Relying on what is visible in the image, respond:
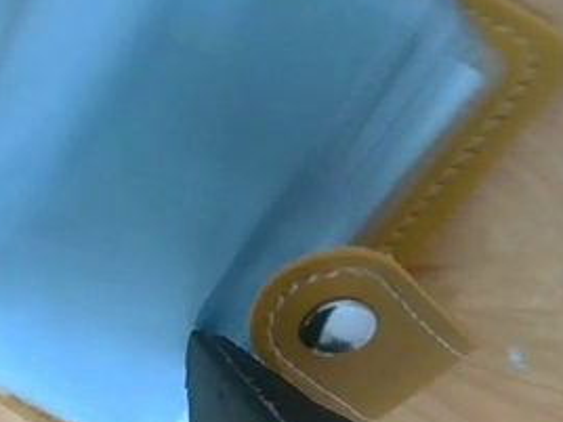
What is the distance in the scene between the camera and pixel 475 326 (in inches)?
6.02

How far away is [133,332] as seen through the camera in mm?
153

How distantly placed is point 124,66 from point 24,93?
17mm

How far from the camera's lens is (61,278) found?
0.491ft

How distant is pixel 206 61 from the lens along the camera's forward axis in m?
0.134

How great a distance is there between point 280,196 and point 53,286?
4.2 centimetres

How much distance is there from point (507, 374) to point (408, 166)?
39 millimetres

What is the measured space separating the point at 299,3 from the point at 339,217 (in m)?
0.033

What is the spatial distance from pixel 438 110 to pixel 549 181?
0.063 feet

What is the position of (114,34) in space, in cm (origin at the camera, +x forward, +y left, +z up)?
(13.3, 2.5, 2.6)

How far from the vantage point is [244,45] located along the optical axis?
5.26 inches

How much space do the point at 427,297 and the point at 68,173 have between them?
2.35 inches

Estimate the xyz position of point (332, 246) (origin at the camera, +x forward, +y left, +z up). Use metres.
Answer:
(0.145, -0.007, -0.006)

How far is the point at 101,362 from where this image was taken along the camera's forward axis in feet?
0.513

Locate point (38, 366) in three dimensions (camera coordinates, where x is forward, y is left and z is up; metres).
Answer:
(0.158, 0.044, -0.028)

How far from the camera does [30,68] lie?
135mm

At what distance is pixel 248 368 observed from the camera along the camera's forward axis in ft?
0.407

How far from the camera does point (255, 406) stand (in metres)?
0.113
